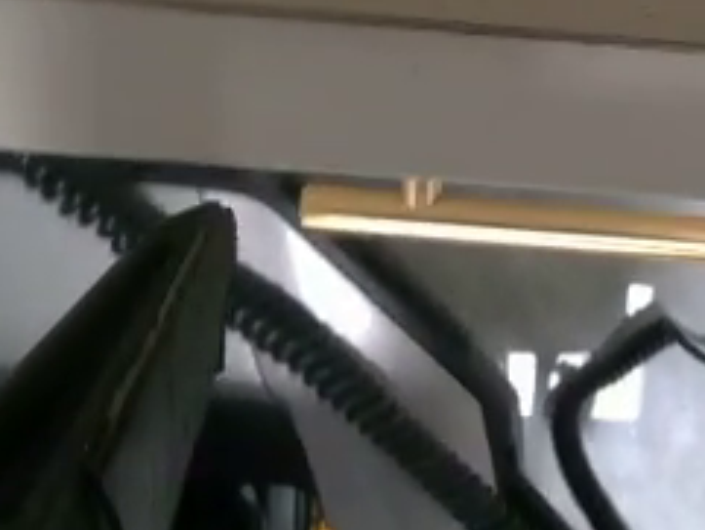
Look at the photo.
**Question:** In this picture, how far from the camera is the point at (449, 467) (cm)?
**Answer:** 45.4 cm

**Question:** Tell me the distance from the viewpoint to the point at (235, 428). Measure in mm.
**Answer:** 479 mm

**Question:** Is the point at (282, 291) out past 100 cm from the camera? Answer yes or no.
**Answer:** No

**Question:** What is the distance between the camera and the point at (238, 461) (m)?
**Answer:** 0.491 m

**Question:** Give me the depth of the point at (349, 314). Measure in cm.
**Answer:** 44.7 cm

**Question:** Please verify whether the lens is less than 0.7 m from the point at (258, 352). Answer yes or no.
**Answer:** Yes

